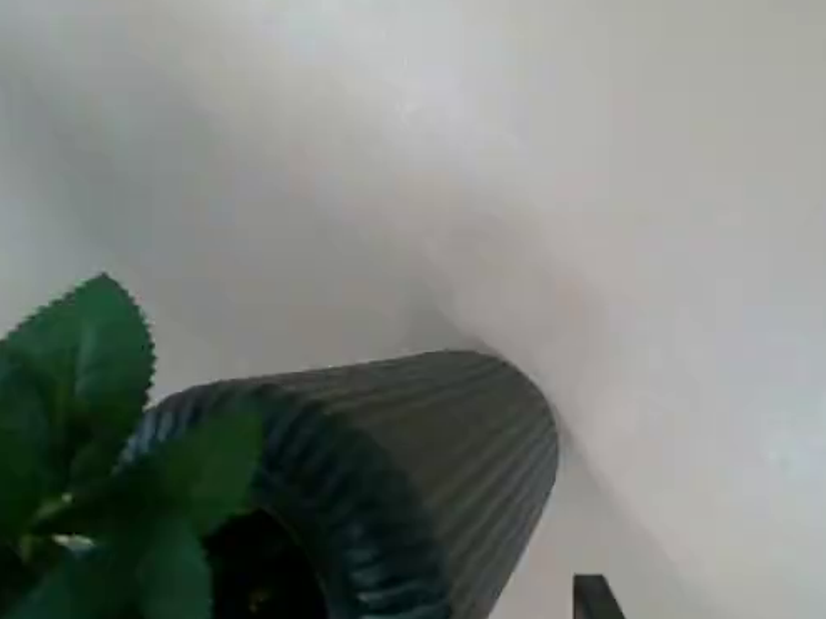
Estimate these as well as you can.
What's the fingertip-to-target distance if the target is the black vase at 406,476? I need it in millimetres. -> Around 27 mm, I'd say.
